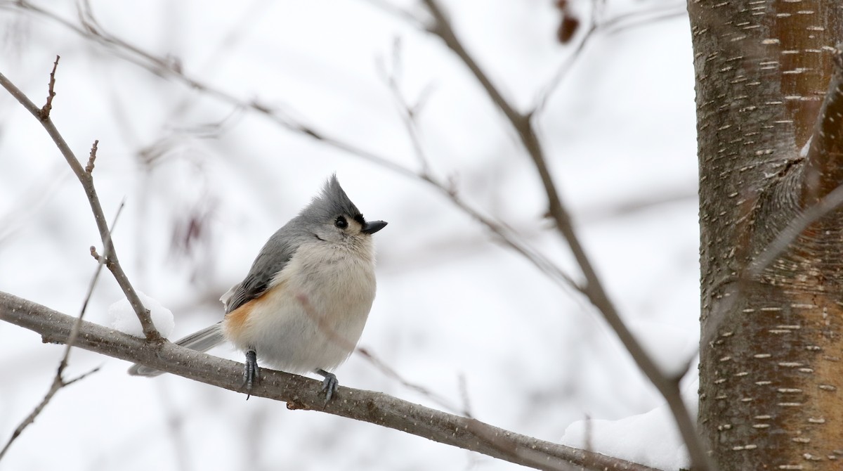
1. How much distance separates the camera from the bird at (301, 295) in mm? A rough figure will do.
511
2. gripper aperture needed for the bird at (301, 295) in mm? A rough figure will do.
59
